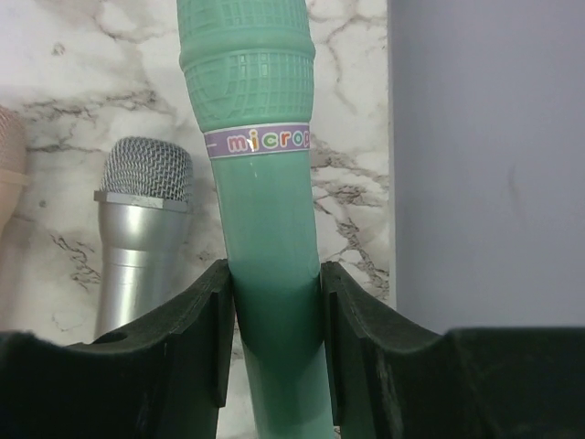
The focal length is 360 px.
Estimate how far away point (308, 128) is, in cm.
11.9
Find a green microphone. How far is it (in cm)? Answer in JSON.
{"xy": [247, 49], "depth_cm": 10.1}
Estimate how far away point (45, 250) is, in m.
0.189
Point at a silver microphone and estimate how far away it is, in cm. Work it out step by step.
Pixel: (144, 194)
Edges: (101, 236), (185, 236)
Apparent size = 185 − 101 = 84 px
True size ≈ 3.9 cm
Depth = focal length × true size / apparent size = 360 × 3.9 / 84 = 16.7 cm
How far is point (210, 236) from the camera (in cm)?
22.5
